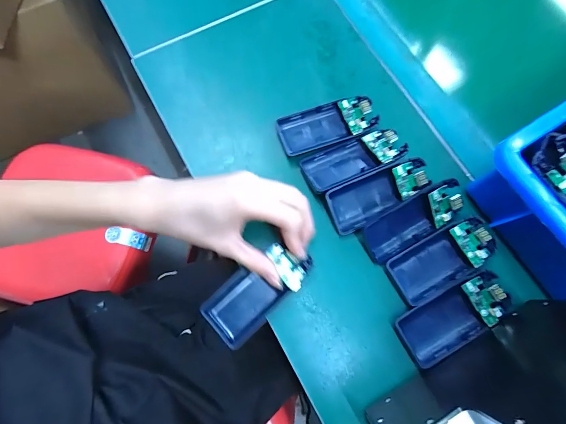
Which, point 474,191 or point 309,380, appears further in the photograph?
point 474,191

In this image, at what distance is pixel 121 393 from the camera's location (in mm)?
339

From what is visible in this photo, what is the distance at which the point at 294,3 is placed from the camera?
0.385 m

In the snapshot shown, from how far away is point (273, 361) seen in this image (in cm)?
38.4

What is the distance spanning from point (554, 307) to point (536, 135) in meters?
0.141

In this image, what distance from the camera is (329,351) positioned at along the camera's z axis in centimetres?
28.2

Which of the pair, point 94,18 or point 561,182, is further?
point 94,18

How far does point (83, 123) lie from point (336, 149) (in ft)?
3.812

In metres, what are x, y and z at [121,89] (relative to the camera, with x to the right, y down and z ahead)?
(-0.577, -0.438, 1.132)

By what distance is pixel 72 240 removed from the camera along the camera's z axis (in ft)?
1.945

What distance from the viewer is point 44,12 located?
2.897 feet

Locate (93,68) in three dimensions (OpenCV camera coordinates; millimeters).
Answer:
(-634, -481, 1056)

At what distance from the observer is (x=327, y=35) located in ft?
1.228

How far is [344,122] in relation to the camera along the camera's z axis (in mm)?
333

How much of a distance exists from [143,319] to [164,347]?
46 mm

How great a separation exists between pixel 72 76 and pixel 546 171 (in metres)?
1.284

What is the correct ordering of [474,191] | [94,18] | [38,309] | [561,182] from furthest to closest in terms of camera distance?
[94,18], [38,309], [474,191], [561,182]

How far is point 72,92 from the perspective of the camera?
1083mm

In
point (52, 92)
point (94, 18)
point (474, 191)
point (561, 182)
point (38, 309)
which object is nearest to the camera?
point (561, 182)

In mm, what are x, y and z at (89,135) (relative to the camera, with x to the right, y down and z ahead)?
(-718, -285, 1171)

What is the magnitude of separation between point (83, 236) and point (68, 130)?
0.763m

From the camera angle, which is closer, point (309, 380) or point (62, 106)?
point (309, 380)

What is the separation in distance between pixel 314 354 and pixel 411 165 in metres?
0.197
